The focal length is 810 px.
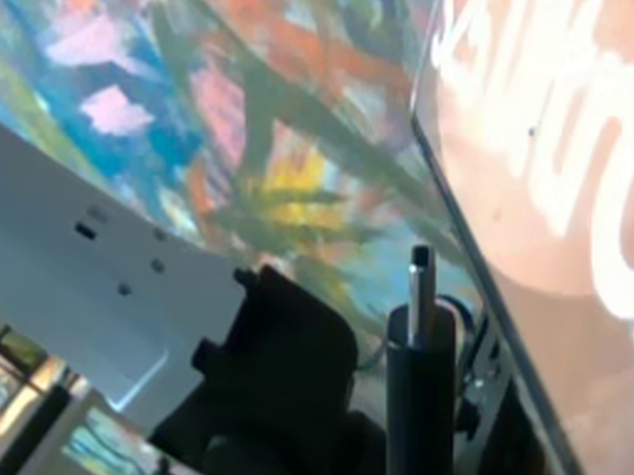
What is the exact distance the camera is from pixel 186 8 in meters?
1.061

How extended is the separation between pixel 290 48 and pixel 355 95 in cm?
9.9

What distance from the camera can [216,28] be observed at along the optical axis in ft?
3.490

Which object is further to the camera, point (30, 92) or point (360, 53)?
point (30, 92)

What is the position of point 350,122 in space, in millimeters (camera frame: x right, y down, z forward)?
(48, -153, 1077)

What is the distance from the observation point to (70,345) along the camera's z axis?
31.3cm

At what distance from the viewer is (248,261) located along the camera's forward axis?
1455 mm

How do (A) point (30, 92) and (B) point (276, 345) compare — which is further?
(A) point (30, 92)

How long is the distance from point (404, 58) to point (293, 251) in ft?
1.644

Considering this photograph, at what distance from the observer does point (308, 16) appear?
0.976 meters

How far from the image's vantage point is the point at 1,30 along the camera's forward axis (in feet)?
4.238

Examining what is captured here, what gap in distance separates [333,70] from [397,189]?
8.10 inches

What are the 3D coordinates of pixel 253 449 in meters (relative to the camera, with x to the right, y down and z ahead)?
(-0.024, 0.085, 0.323)

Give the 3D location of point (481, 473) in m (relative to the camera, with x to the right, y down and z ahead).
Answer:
(0.080, 0.114, 0.377)

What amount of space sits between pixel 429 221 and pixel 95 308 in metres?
0.887

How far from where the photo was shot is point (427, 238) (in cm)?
118.9

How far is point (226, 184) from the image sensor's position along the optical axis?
1.318 metres

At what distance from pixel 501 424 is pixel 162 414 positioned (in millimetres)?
173

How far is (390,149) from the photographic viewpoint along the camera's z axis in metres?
1.083

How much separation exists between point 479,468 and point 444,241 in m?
0.811

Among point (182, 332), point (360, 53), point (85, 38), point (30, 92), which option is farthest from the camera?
point (30, 92)

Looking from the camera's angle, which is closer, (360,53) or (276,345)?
(276,345)

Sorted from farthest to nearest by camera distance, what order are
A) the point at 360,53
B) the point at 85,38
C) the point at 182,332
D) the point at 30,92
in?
the point at 30,92, the point at 85,38, the point at 360,53, the point at 182,332
